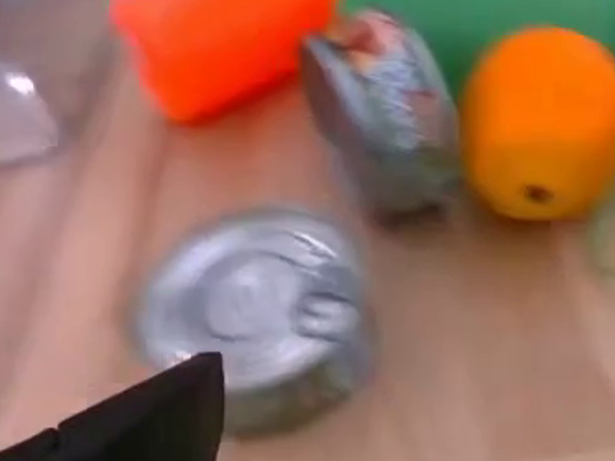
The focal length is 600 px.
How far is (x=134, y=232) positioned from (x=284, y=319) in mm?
135

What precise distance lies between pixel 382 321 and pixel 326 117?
0.086 m

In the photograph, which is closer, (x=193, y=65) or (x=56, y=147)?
(x=193, y=65)

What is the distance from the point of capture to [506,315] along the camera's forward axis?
22.6 cm

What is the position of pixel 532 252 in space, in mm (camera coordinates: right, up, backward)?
(96, -9, -245)

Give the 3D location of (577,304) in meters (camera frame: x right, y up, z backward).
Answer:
(0.105, -0.029, -0.222)

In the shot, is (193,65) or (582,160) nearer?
(582,160)

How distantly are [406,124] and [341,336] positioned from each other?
83mm

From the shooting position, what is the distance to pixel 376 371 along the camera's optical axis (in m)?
0.222

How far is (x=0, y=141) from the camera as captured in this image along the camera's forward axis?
15.21 inches

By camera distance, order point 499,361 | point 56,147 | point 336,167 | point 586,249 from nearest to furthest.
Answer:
point 499,361, point 586,249, point 336,167, point 56,147

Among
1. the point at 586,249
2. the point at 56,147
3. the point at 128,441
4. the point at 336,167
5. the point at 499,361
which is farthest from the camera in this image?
the point at 56,147

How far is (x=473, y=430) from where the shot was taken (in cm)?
19.6

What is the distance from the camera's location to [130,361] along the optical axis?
0.829 ft

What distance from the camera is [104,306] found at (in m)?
0.279

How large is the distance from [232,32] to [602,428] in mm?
267

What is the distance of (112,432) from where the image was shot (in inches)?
2.94

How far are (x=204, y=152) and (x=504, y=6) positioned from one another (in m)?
0.176

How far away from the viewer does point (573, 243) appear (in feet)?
0.802

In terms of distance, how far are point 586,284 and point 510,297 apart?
3.1cm

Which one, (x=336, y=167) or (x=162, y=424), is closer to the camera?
(x=162, y=424)

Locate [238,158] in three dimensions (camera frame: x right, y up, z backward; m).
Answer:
(-0.036, 0.039, -0.339)

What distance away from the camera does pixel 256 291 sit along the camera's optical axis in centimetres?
21.8
